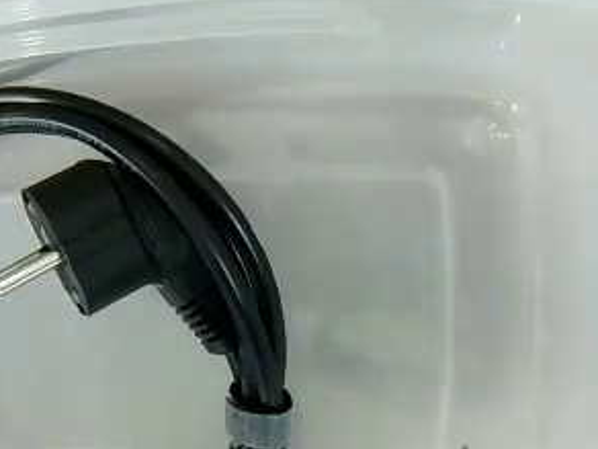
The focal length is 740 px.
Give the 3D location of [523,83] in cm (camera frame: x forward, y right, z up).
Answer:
(21.3, 6.7, 4.3)

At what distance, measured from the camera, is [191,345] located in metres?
0.230

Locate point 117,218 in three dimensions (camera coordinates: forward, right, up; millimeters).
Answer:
(177, -44, 2)

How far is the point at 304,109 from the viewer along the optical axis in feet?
0.694

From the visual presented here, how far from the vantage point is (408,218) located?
0.219 m

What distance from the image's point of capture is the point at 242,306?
7.28 inches

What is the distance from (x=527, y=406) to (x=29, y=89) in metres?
0.183

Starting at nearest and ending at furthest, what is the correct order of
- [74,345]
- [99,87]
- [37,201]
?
[37,201] < [99,87] < [74,345]

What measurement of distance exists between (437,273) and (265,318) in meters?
0.061

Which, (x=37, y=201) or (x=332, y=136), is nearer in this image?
(x=37, y=201)

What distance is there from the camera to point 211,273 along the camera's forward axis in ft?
0.602

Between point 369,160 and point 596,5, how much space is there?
11.8 centimetres

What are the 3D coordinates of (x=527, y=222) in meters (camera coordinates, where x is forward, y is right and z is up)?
(0.220, 0.070, 0.002)

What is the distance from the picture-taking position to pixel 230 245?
0.183 m

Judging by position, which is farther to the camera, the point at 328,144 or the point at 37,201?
the point at 328,144

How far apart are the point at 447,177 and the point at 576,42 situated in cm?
5.8

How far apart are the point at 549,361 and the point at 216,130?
5.10 inches

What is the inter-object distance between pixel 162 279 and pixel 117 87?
2.44 inches

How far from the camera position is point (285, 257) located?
8.79 inches

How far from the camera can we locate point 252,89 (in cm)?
21.1

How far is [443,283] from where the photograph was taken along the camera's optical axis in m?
0.223

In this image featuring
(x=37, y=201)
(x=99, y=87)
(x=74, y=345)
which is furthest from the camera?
(x=74, y=345)

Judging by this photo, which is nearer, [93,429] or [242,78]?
[242,78]
